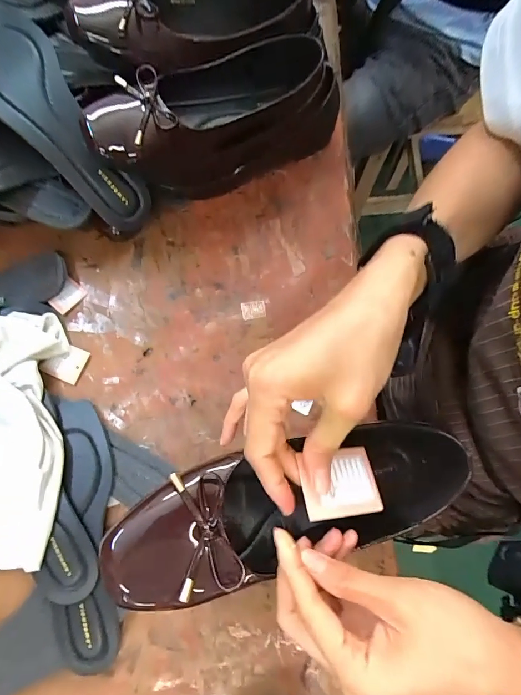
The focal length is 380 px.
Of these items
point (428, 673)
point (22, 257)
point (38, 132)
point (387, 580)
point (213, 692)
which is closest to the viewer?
point (428, 673)

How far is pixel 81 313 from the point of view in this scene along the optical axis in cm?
43.6

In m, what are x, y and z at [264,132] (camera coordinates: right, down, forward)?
(0.000, -0.225, 0.448)

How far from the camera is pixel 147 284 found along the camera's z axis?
1.473ft

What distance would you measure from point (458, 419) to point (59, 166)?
17.76 inches

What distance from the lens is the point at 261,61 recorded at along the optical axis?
1.478 feet

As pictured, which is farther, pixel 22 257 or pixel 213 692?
pixel 22 257

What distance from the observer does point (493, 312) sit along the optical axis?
282mm

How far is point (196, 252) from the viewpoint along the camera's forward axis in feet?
1.538

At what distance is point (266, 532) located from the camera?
0.859 ft

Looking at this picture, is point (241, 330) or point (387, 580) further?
point (241, 330)

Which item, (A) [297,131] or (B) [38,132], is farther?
(A) [297,131]

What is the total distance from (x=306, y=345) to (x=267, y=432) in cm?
5.1

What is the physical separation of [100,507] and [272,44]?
1.641 ft

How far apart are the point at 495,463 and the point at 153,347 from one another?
345 millimetres

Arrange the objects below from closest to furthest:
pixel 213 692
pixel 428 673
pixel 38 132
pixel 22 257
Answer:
pixel 428 673
pixel 213 692
pixel 38 132
pixel 22 257

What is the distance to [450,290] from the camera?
375 millimetres

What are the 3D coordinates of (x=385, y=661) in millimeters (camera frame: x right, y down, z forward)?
(60, 153, 173)

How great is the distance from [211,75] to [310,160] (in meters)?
0.148

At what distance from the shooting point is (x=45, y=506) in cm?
32.0

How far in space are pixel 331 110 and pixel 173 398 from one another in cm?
37.3

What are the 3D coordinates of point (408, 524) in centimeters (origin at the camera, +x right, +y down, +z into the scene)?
(9.9, 12.3, 25.7)

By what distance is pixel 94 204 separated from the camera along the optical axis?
40.0cm
